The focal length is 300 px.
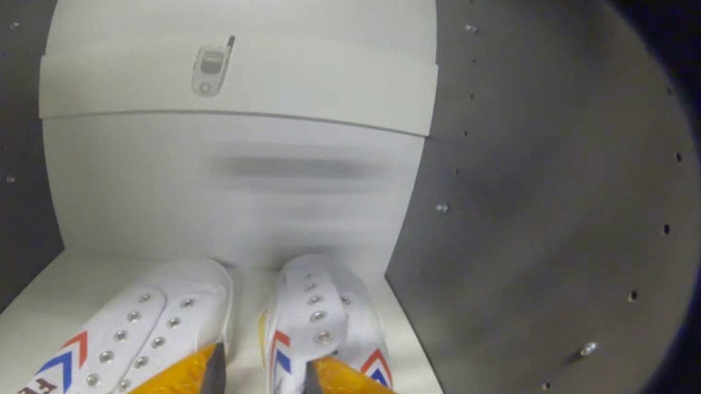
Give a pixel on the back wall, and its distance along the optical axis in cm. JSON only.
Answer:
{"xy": [237, 180], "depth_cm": 21.1}

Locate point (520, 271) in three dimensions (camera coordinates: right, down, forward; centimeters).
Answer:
(8.3, 3.5, 12.2)

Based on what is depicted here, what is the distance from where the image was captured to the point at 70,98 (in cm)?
14.8

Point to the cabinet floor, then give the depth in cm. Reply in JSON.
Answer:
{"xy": [247, 290], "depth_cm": 21.5}

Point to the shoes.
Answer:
[136, 337]

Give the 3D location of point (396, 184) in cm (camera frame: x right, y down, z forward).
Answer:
(3.7, -1.2, 23.8)

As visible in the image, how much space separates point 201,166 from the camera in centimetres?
20.1

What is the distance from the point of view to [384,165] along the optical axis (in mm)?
230

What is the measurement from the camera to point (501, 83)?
0.469 ft

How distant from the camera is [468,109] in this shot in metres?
0.176

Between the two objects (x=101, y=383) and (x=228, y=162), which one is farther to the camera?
(x=228, y=162)

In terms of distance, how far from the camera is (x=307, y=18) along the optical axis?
0.183 m

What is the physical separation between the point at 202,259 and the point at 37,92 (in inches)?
9.24

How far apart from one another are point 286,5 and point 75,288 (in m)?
0.306

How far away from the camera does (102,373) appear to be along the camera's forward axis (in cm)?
7.7

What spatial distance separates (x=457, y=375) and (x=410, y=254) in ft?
0.372

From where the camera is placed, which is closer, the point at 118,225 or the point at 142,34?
the point at 142,34

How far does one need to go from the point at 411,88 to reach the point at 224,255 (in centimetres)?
21.7

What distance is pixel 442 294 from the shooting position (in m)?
0.178

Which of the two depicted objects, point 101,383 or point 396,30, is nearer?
point 101,383
